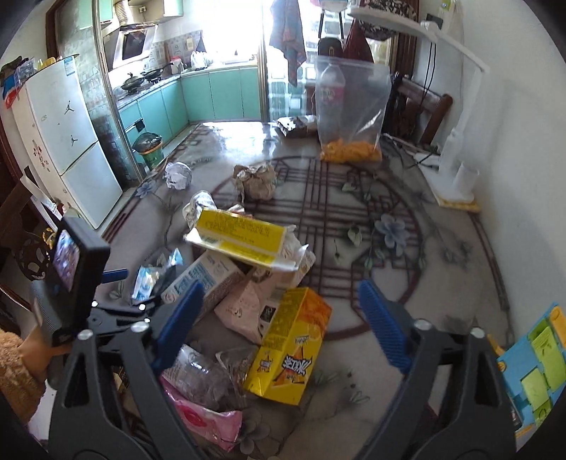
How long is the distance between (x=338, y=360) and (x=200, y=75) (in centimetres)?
296.3

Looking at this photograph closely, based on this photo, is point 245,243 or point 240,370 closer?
point 240,370

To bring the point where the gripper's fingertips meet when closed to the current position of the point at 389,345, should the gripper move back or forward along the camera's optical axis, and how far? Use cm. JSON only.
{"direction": "back", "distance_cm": 5.8}

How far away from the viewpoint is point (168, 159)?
22.27 inches

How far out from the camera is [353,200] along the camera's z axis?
1.385 feet

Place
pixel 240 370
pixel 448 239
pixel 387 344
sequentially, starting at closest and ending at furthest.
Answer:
pixel 387 344, pixel 240 370, pixel 448 239

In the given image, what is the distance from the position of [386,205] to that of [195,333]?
1.358ft

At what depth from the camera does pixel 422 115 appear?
2.088ft

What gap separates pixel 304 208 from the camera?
0.41m

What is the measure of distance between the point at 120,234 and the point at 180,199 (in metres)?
0.16

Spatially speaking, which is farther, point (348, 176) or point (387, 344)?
point (348, 176)

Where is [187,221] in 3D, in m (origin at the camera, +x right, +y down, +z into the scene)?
(-0.180, -0.001, 0.389)

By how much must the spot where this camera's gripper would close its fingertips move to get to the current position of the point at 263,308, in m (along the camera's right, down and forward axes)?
(-0.023, 0.067, 0.116)

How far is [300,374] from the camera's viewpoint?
19.0 centimetres

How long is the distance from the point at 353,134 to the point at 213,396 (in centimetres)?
56.7

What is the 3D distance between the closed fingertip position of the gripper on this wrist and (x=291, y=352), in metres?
0.12

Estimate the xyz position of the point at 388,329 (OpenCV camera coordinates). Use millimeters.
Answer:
(44, 45, 75)

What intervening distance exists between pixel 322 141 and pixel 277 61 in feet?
2.54

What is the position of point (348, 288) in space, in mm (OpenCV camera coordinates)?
(97, 97, 296)

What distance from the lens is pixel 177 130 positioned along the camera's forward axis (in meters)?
2.44

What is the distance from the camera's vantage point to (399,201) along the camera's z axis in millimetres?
421

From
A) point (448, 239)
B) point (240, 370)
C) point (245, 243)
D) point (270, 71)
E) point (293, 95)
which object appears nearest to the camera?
point (240, 370)

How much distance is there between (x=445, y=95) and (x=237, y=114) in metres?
2.52

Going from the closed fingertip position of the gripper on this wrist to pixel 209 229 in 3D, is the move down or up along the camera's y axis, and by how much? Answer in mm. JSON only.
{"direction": "up", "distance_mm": 28}

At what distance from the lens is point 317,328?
224 mm

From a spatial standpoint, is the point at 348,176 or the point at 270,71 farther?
the point at 270,71

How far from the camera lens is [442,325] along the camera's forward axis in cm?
23.7
